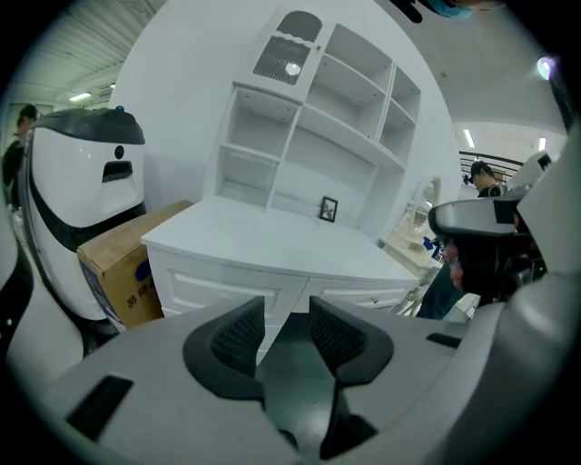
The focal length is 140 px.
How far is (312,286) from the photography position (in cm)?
35.5

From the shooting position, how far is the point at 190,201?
765 mm

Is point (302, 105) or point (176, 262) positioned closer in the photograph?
point (176, 262)

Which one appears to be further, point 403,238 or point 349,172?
point 403,238

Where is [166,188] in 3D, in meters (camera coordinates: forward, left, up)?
(0.696, 0.797, 0.281)

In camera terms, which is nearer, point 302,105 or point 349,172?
point 302,105

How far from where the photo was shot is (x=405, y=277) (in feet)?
1.61

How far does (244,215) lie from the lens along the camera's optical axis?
0.54m

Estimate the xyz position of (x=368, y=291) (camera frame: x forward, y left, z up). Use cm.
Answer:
(43.1, -28.0, -21.6)

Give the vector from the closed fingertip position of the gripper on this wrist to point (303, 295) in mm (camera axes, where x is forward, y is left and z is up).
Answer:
(253, -31, -125)

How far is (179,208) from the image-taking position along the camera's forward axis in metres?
0.58

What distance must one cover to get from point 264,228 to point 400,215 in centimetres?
140.4

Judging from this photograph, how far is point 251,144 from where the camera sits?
27.38 inches

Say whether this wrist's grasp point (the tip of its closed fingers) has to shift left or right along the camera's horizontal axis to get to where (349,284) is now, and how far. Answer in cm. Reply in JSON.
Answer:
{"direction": "right", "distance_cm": 17.3}

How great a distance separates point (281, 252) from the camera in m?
0.38

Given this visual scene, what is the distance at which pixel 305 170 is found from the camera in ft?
2.72

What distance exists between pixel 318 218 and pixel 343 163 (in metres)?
0.42

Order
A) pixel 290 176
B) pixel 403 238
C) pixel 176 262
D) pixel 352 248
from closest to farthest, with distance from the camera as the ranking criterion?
1. pixel 176 262
2. pixel 352 248
3. pixel 290 176
4. pixel 403 238

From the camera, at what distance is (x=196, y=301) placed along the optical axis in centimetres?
31.8

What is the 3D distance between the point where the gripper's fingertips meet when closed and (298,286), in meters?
0.25

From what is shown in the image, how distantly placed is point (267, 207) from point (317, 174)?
0.45 m

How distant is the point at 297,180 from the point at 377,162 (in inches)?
22.66

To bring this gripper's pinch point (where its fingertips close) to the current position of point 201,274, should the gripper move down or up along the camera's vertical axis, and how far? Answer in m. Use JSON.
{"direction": "down", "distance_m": 0.048}

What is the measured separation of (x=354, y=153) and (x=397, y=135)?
367 millimetres

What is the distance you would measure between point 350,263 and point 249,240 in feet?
1.12

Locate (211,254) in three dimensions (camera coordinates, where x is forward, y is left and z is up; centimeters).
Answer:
(27.1, 16.6, -5.0)

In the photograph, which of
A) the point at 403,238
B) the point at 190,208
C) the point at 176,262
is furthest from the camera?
the point at 403,238
